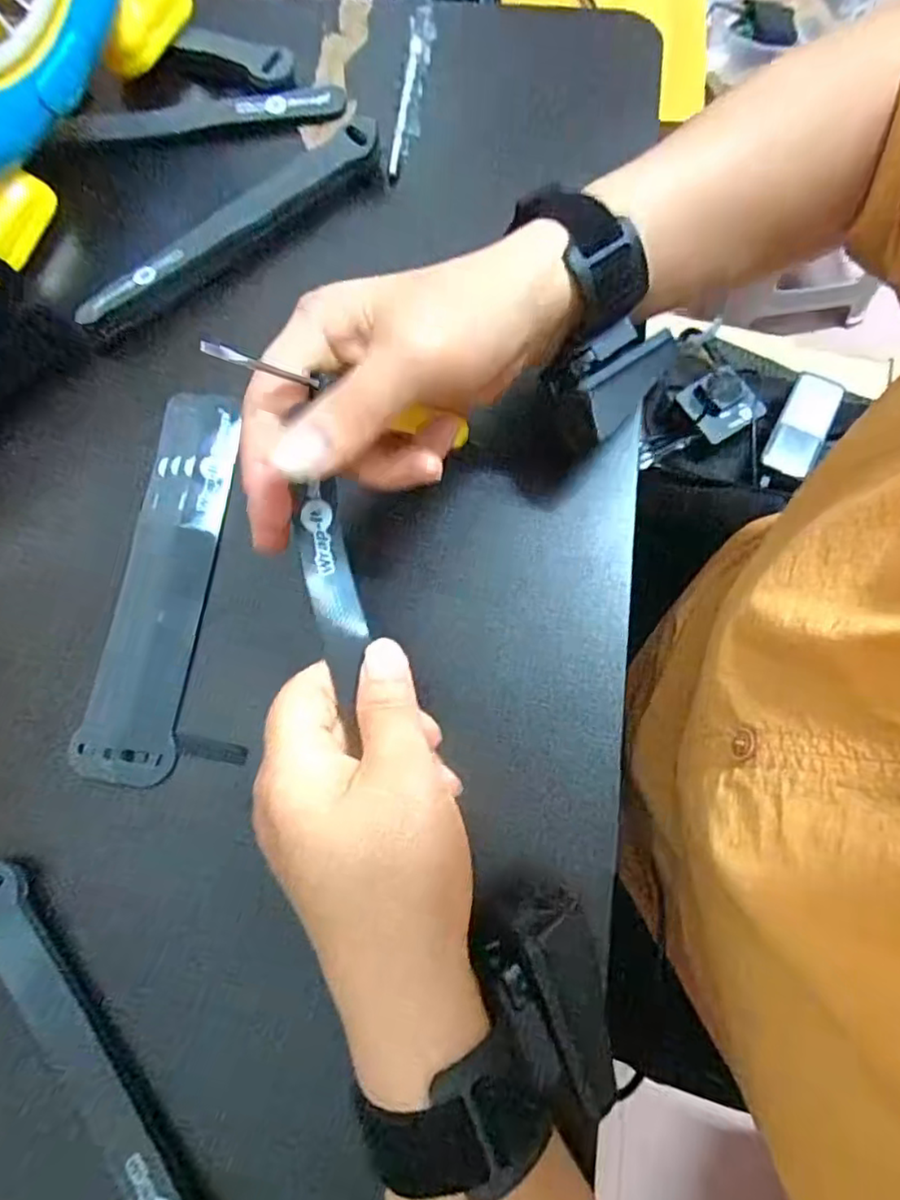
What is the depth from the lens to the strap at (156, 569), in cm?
32.1
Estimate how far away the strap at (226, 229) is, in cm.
35.9
